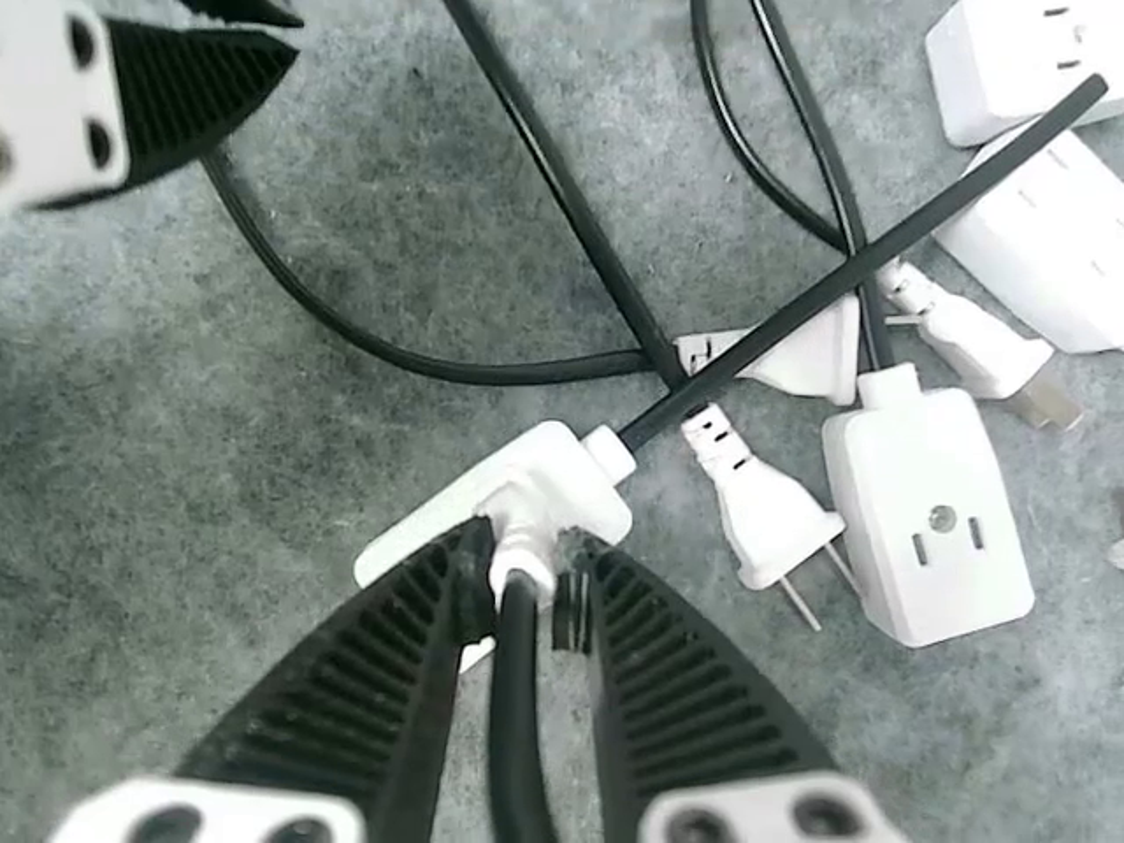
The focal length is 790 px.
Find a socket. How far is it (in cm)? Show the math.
Pixel: (926, 501)
Edge pixels: (882, 369), (958, 635)
Size in pixels = √((958 − 882)² + (635 − 369)²) = 277 px
Real size ≈ 5.7 cm
Distance from the camera = focal length × real size / size in pixels = 790 × 5.7 / 277 = 16.3 cm
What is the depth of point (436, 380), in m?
0.170
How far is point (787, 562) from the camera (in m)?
0.168
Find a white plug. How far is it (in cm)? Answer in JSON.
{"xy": [522, 548], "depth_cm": 12.1}
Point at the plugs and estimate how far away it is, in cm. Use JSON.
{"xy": [766, 511], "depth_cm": 16.9}
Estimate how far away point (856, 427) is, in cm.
16.8
